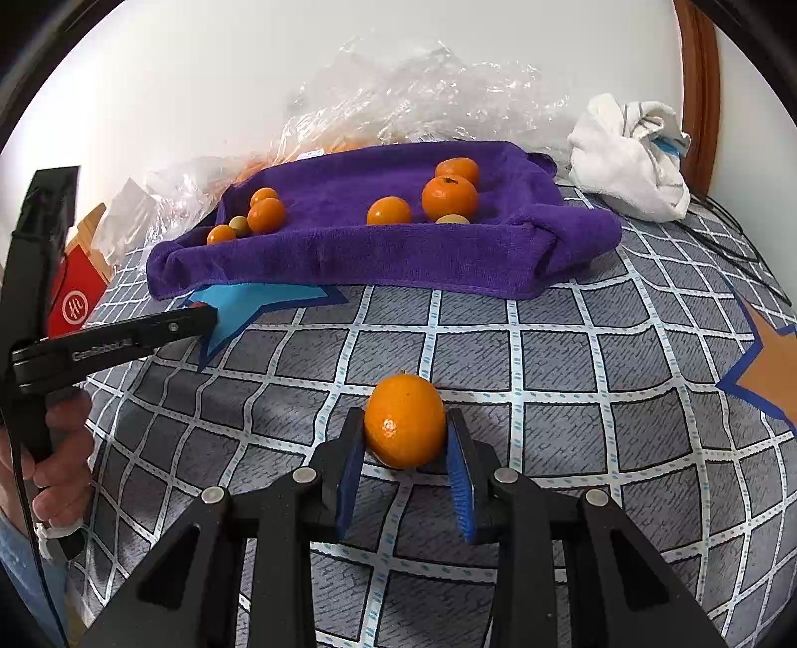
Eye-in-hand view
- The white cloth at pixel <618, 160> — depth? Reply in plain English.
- The white cloth at pixel <618, 160> lies at roughly 18.3 centimetres from the camera.
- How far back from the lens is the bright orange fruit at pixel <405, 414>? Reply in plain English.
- From the viewpoint of this photo, the bright orange fruit at pixel <405, 414> is 10.3 centimetres away.
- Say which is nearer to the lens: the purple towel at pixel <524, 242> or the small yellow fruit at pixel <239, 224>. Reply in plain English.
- Depth-wise, of the purple towel at pixel <524, 242> and the small yellow fruit at pixel <239, 224>, the nearer is the purple towel.
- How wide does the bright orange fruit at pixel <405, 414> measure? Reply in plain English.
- The bright orange fruit at pixel <405, 414> has a width of 2.9 centimetres.
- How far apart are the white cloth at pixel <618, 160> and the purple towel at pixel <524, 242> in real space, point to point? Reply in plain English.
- The distance separating the white cloth at pixel <618, 160> and the purple towel at pixel <524, 242> is roughly 16.3 centimetres.
